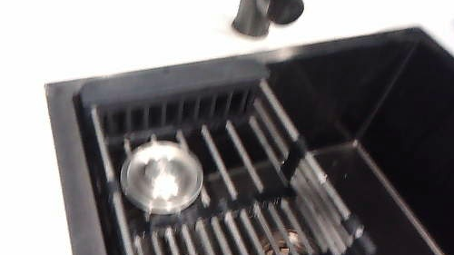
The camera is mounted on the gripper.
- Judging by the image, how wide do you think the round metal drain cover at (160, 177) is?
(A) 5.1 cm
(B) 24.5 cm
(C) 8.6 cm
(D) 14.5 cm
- (C) 8.6 cm
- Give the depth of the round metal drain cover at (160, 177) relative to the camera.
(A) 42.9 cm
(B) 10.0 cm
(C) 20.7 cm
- (A) 42.9 cm
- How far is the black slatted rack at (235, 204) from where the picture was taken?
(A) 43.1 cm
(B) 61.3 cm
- (A) 43.1 cm
